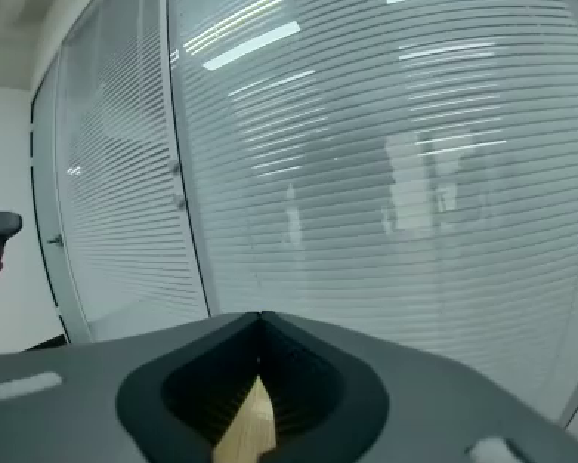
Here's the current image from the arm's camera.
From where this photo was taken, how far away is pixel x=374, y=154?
39.7 centimeters
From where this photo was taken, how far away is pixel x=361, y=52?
35.4 centimeters
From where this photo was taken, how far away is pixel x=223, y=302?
57.6 centimeters
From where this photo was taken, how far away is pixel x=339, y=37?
35.8 centimeters
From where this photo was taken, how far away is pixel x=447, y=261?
39.4 centimeters
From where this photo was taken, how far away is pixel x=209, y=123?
48.7 centimeters
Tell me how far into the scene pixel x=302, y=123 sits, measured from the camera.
42.3 centimeters
